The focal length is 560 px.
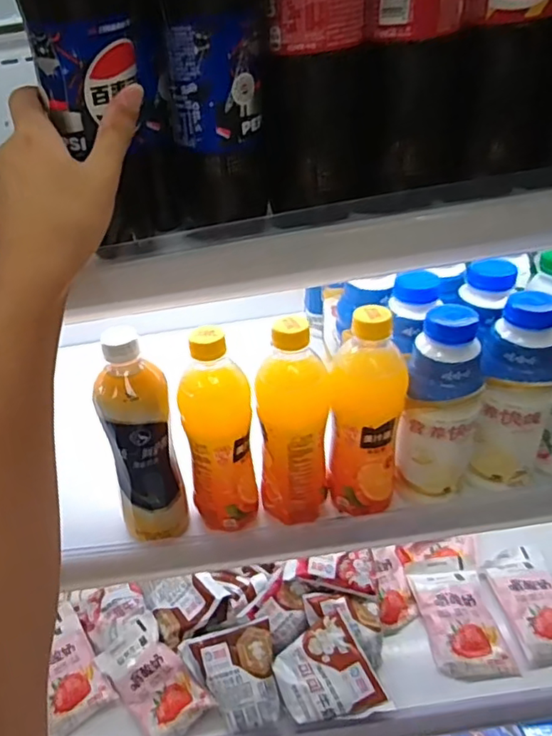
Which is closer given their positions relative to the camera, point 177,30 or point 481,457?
point 177,30

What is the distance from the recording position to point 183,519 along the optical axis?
1.771 feet

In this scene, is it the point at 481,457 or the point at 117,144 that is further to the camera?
the point at 481,457

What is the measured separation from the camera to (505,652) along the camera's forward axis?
2.383 ft

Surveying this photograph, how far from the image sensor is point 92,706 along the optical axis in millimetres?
653

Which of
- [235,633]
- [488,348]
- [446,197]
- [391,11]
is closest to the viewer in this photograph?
[391,11]

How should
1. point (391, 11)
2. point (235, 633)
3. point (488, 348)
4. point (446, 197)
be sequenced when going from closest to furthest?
point (391, 11), point (446, 197), point (488, 348), point (235, 633)

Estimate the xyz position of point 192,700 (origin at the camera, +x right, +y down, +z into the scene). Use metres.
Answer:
(-0.102, 0.389, 0.656)

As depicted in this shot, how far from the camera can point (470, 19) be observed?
0.375 meters

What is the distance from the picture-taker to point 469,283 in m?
0.559

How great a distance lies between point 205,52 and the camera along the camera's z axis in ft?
1.105

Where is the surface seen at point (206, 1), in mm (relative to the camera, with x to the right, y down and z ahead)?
(-44, -219, 333)

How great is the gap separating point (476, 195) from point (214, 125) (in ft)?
0.682

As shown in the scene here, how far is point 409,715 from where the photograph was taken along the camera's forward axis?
668mm

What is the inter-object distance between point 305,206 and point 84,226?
0.183m

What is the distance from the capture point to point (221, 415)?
464mm

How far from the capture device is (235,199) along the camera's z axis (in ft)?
1.335

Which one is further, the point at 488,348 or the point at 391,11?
the point at 488,348

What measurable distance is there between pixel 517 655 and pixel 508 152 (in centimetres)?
58.3

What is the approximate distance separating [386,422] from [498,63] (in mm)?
268

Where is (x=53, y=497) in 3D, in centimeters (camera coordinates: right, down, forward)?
(-11.8, 6.8, 28.2)

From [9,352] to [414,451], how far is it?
378 millimetres

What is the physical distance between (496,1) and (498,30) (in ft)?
0.056
